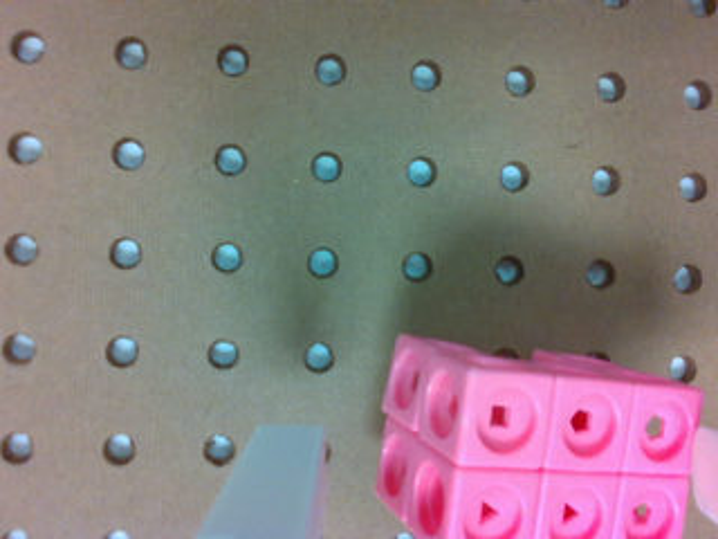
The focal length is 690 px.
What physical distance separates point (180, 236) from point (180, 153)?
2.1cm

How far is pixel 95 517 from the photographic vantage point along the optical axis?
7.03 inches

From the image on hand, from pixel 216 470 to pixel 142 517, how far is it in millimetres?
22

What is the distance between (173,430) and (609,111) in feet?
0.473

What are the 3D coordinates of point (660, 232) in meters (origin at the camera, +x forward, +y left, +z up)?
(0.192, -0.083, 0.010)

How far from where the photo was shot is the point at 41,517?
0.177m

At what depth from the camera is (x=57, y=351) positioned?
17.6cm

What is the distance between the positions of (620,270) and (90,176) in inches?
5.62

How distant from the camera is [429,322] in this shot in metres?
0.186

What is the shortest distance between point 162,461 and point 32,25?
11.5cm

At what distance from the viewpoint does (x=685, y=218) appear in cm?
19.2

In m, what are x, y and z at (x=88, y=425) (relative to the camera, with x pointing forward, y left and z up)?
(0.178, 0.070, -0.040)

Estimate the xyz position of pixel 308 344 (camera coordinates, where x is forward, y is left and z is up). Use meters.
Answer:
(0.182, 0.014, -0.020)

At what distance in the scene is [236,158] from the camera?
181 mm

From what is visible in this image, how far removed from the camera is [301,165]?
18.1 cm

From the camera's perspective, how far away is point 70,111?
17.5cm

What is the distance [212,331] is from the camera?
0.180 meters

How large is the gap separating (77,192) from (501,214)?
0.110 meters
